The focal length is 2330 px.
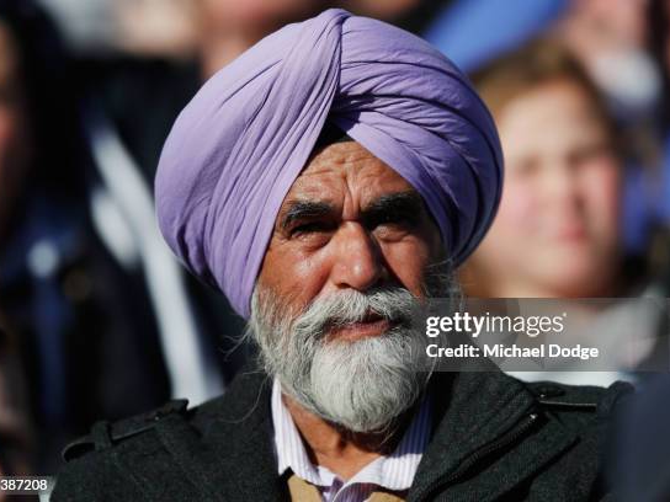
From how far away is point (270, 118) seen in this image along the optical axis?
5059 millimetres

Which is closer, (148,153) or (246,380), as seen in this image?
(246,380)

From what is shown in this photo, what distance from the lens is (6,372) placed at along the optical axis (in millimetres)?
8192

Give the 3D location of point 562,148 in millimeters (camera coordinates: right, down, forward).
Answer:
(829, -375, 8481)

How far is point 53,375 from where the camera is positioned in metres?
8.40

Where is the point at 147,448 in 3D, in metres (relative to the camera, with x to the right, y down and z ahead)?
(-0.42, 0.44, 5.19)

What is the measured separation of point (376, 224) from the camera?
496cm

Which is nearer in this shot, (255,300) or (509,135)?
(255,300)

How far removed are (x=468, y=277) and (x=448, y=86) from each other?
3.05 meters

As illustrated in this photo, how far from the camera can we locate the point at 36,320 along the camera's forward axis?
836 centimetres

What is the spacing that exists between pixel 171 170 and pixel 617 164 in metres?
3.44

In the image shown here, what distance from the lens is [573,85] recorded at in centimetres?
853

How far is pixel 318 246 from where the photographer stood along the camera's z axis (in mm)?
4914

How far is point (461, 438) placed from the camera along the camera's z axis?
15.6 feet

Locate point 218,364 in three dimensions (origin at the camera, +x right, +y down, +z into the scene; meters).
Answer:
(-0.43, 0.42, 8.58)

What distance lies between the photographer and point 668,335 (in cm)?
632

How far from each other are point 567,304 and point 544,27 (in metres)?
1.18

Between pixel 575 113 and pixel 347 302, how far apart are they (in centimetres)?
385

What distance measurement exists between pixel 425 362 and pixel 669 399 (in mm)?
3230

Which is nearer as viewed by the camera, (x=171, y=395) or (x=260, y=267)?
(x=260, y=267)

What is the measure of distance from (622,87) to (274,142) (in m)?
3.66
